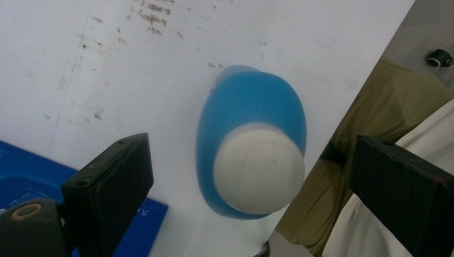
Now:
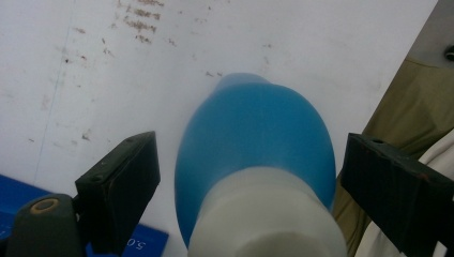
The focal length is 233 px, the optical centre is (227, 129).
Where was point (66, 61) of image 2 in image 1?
[84, 47]
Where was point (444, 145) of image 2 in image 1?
[411, 138]
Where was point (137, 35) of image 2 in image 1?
[149, 27]
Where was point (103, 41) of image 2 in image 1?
[118, 30]
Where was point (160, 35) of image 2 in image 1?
[169, 28]
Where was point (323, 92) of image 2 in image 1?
[309, 86]
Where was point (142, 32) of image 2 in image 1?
[154, 25]
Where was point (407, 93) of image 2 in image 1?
[383, 92]
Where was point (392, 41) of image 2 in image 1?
[368, 45]
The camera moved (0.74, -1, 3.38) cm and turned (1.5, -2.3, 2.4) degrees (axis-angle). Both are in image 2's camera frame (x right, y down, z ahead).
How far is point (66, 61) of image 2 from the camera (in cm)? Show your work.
In image 1: (84, 47)
Lens distortion: small
With the camera's turn undone = (84, 47) rotated by (-1.5, 2.3, -2.4) degrees = (95, 61)
Parallax in x = 95 − 66 = 29 px
Pixels from centre = 95 − 227 = -132 px
Depth = (focal length × move right − pixels from centre × move ahead) / parallax = (233 × 0.74 − (-132) × 3.38) / 29 = (172.42 − (-446.16)) / 29 = 618.58 / 29 = 21.3 cm
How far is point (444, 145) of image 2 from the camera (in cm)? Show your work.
In image 1: (411, 138)
Lens distortion: small
With the camera's turn undone = (411, 138) rotated by (-1.5, 2.3, -2.4) degrees = (427, 136)
Parallax in x = 427 − 444 = -17 px
Pixels from centre = 427 − 227 = 200 px
Depth = (focal length × move right − pixels from centre × move ahead) / parallax = (233 × 0.74 − 200 × 3.38) / (-17) = (172.42 − 676) / (-17) = -503.58 / (-17) = 29.6 cm
